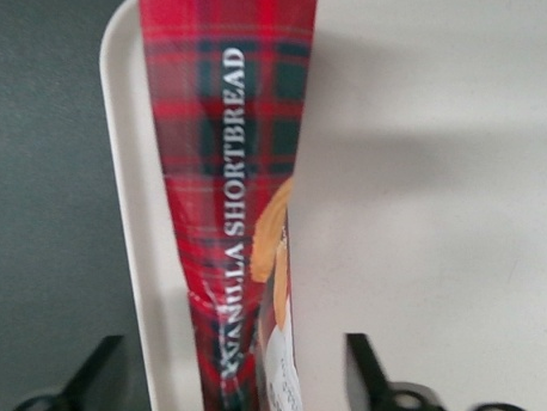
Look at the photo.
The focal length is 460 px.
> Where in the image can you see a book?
There isn't a book in this view.
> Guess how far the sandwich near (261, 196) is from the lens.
This image doesn't seem to have a sandwich in it.
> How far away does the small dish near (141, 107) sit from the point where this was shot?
I'd need a view that shows the small dish, and this one doesn't.
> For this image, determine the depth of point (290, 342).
It's roughly 0.20m from the lens.
